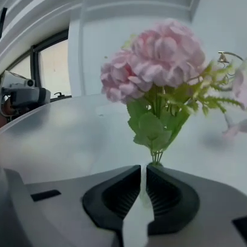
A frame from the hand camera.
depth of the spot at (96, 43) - 61.6 centimeters
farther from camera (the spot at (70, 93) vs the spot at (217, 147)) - The spot at (70, 93)
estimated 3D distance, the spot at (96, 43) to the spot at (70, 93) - 73.9 centimeters
